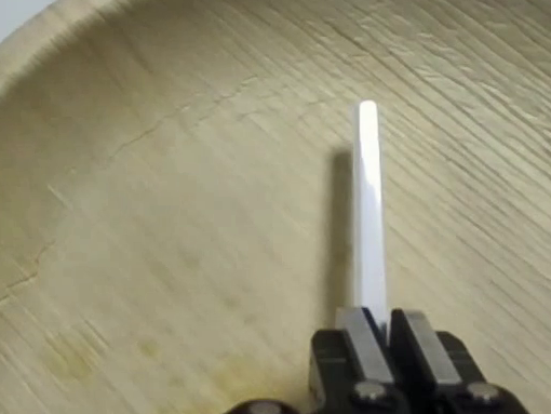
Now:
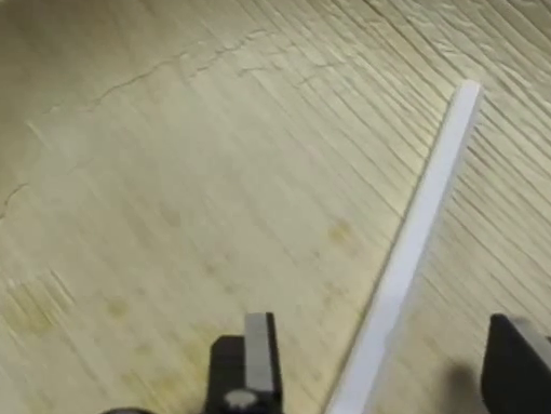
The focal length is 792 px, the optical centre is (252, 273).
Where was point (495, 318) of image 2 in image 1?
moved
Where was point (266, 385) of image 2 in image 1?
on the gripper
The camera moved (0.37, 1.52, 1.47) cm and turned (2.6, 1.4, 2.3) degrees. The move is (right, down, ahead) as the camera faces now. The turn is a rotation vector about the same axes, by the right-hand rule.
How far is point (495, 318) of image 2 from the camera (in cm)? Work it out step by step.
Same point in image 1: it moved, so can't triangulate
Depth ≈ 16.8 cm
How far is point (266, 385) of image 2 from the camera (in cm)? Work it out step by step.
Same point in image 1: it moves with the camera, so can't triangulate
Depth ≈ 13.3 cm
